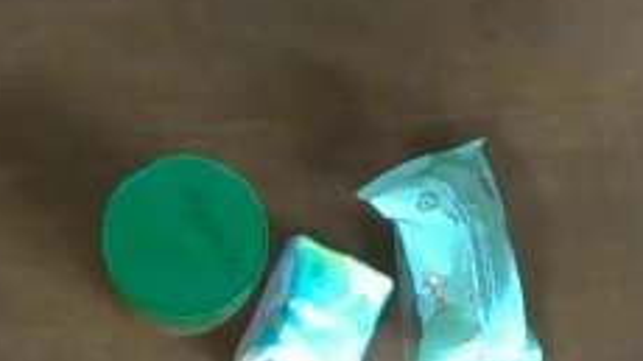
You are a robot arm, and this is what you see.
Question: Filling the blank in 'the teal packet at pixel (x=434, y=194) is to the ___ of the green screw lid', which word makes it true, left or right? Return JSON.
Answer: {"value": "right"}

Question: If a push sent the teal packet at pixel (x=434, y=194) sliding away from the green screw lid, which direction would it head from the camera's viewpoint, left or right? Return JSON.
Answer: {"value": "right"}

